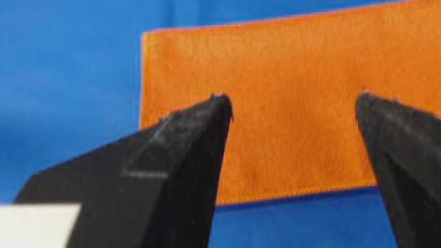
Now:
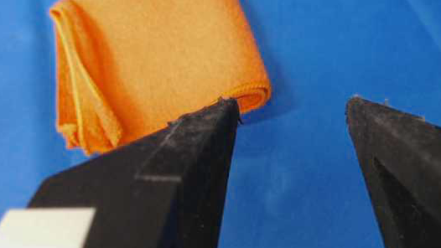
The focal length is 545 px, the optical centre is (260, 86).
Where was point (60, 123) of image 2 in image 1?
hidden
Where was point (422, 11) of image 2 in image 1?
out of view
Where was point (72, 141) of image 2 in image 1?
hidden
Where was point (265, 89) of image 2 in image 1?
hidden
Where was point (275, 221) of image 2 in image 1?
out of view
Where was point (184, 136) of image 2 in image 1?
on the gripper
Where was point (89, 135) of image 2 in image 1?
hidden
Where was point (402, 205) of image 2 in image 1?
on the gripper
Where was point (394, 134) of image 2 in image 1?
on the gripper
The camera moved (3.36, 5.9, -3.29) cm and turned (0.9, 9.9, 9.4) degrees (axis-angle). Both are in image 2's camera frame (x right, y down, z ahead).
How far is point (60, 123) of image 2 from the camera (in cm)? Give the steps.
Same point in image 1: hidden, so can't triangulate
Depth by eye: about 34.6 cm
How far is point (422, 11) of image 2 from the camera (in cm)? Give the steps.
Same point in image 1: out of view, so can't triangulate
Depth by eye: about 40.1 cm
